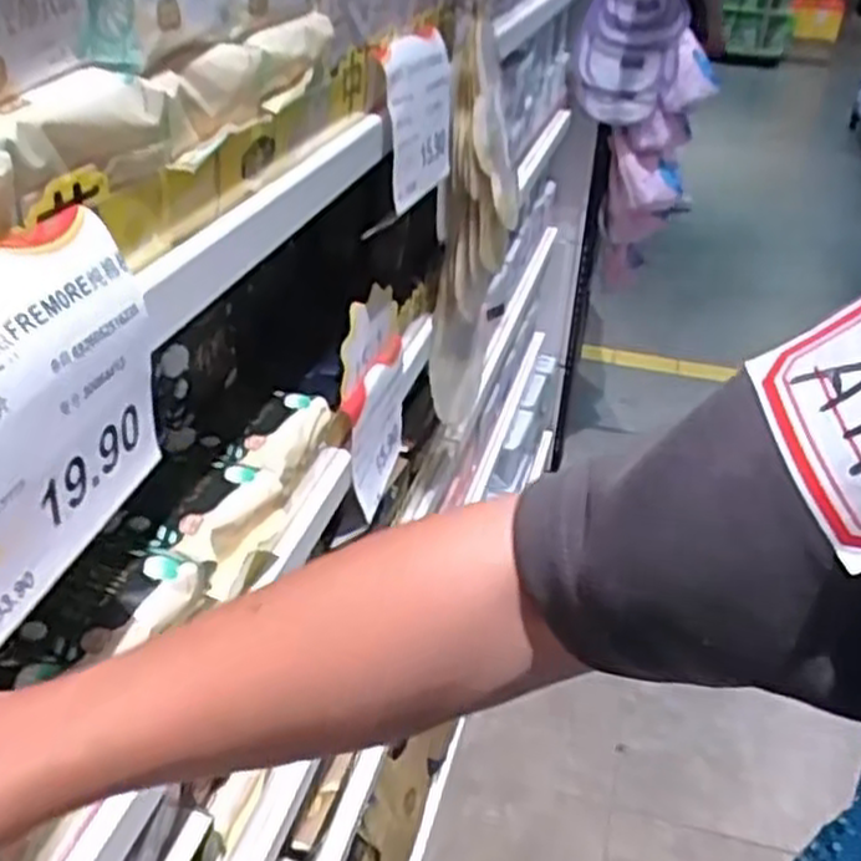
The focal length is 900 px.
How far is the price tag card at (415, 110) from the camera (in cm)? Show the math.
Opposite edges: (403, 35), (418, 201)
Actual size ≈ 12.7 cm
Size in the image = √((418 - 403)² + (201 - 35)²) = 167 px
Distance from the camera = focal length × actual size / size in the image = 900 × 12.7 / 167 = 68.4 cm
